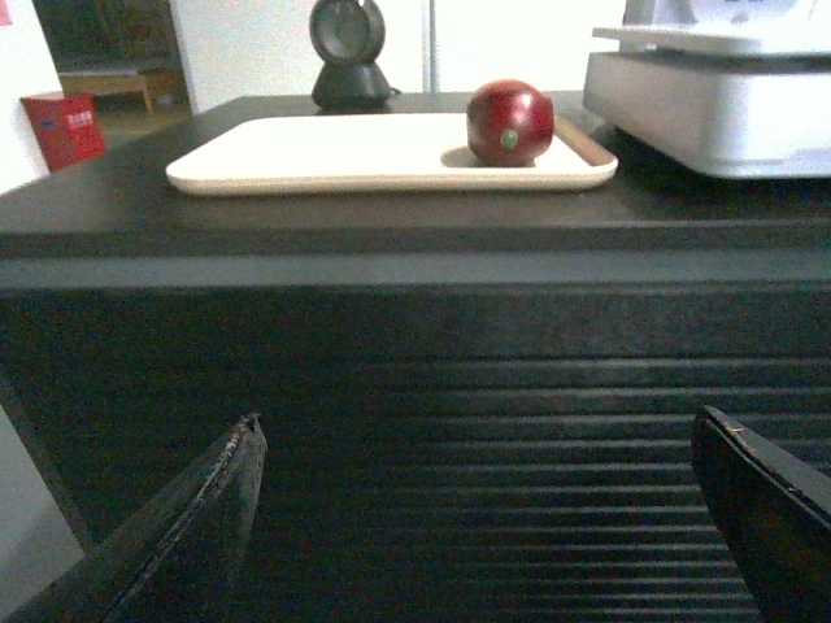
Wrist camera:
In camera coordinates, the mango at pixel (509, 123) has a depth of 342 mm.
In the plane normal to the approach direction, the tool must move to align with the mango at pixel (509, 123) by 47 mm right and 9 mm up.
